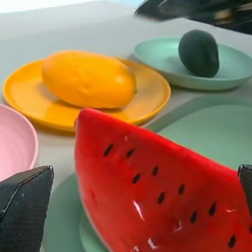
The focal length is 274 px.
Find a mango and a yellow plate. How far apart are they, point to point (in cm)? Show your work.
Mango: at (87, 79), depth: about 28.7 cm
Yellow plate: at (25, 98), depth: about 31.0 cm
Gap in the image plane: about 7.6 cm
Depth gap = 31.0 - 28.7 = 2.3 cm
Distance = sqrt(gap in the image plane^2 + depth gap^2) = sqrt(7.6^2 + 2.3^2) = 7.9 cm
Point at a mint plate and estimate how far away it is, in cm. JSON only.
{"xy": [233, 71], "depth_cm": 42.0}
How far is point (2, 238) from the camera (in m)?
0.064
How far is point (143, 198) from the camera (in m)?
0.140
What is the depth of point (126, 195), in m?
0.144
